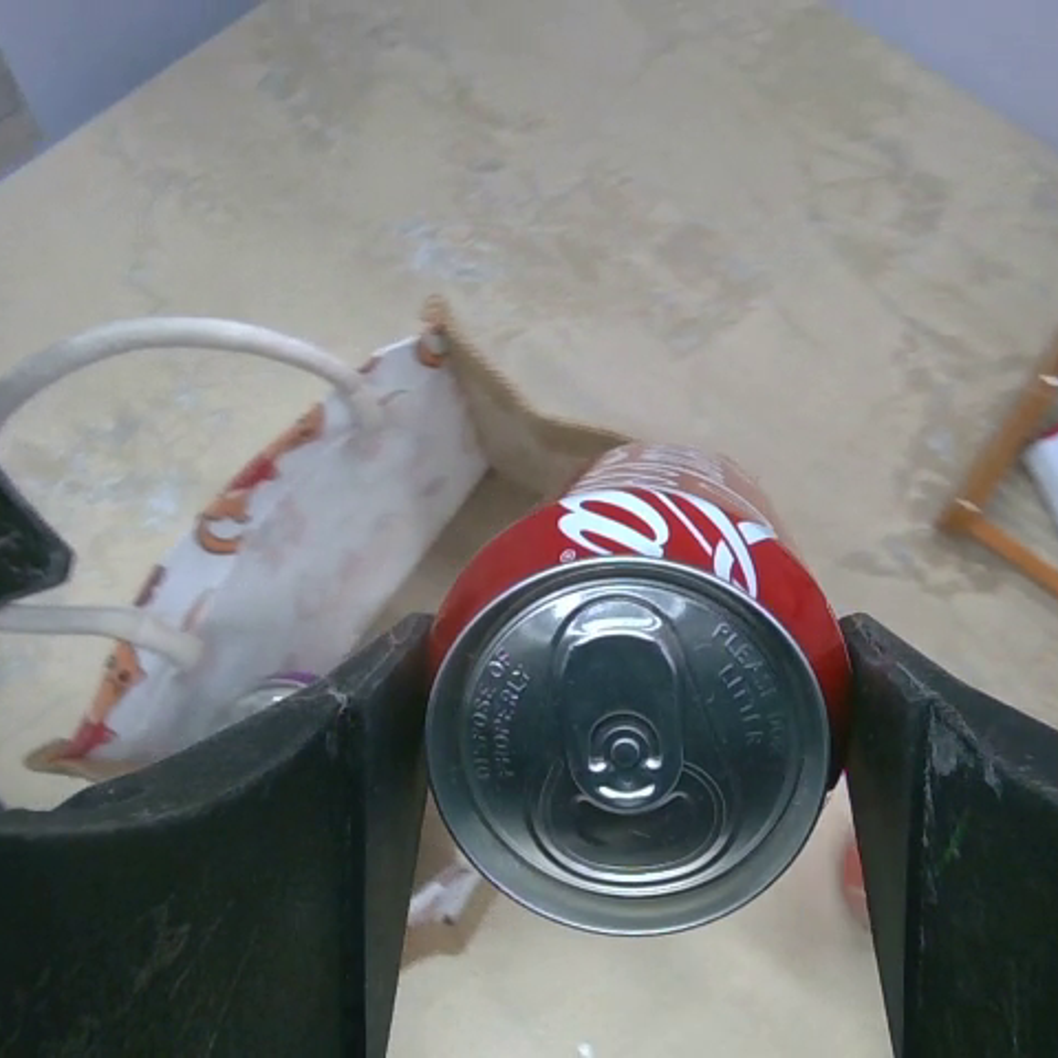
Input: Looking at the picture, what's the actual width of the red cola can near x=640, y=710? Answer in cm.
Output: Just about 6.2cm.
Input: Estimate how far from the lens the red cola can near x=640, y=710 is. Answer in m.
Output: Roughly 0.115m.
